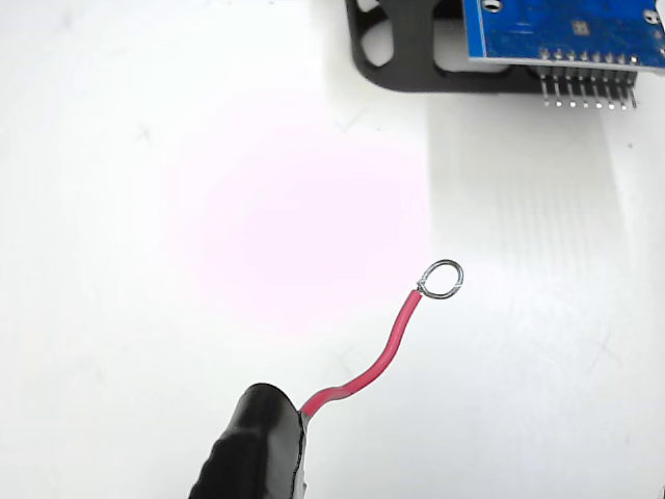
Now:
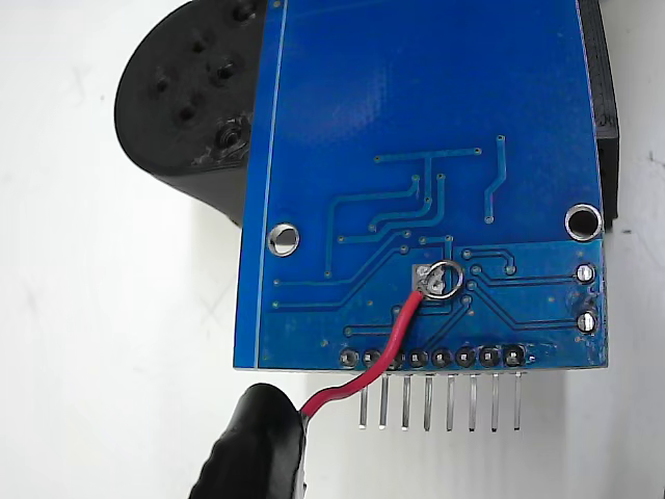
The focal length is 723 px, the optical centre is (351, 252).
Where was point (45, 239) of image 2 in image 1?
[176, 82]
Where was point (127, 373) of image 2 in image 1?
[268, 168]
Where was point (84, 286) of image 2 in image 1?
[222, 111]
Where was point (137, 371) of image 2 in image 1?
[279, 166]
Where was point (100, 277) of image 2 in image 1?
[240, 105]
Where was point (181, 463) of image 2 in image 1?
[324, 228]
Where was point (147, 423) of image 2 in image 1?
[288, 202]
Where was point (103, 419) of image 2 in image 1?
[237, 203]
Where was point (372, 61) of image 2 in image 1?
out of view
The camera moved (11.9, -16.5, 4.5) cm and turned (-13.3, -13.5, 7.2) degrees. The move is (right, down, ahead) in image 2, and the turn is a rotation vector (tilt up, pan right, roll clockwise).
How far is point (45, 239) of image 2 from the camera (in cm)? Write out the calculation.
Same point in image 1: (176, 82)
Lens distortion: too large to triangulate
Depth ≈ 31.1 cm
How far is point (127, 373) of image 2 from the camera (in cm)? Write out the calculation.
Same point in image 1: (268, 168)
Lens distortion: too large to triangulate
Depth ≈ 27.3 cm
